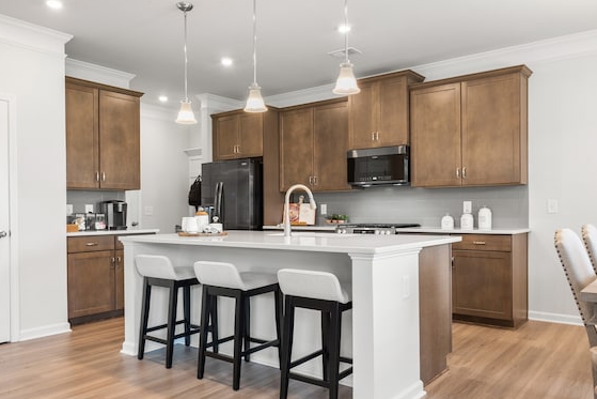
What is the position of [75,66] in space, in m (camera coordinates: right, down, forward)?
(-2.29, -1.36, 5.12)

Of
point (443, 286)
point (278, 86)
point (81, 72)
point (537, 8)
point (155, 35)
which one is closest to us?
point (443, 286)

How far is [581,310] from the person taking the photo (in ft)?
6.95

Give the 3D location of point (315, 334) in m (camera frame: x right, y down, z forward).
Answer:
(0.11, 0.83, 3.00)

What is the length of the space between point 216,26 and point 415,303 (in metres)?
2.82

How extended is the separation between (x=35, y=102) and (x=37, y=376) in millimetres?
2299

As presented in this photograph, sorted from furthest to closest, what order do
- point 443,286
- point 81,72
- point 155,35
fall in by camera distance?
point 81,72 > point 155,35 > point 443,286

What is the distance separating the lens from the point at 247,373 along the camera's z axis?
3.13 meters

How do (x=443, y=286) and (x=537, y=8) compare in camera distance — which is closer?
(x=443, y=286)

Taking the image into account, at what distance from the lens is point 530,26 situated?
13.4 ft

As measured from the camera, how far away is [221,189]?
610 cm

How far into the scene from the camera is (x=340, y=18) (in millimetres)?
3961

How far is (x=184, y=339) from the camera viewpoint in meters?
3.83

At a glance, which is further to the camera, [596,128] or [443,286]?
[596,128]

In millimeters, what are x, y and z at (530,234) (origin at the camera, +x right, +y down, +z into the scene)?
(2191, 333, 4566)

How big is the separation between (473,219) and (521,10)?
6.53 feet

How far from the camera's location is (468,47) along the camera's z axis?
15.2 feet

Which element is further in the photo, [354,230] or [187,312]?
[354,230]

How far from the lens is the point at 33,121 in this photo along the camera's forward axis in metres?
4.24

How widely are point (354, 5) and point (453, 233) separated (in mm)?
2202

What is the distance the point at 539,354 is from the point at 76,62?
4.99 m

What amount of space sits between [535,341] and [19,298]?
4177mm

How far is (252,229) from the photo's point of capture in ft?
19.4
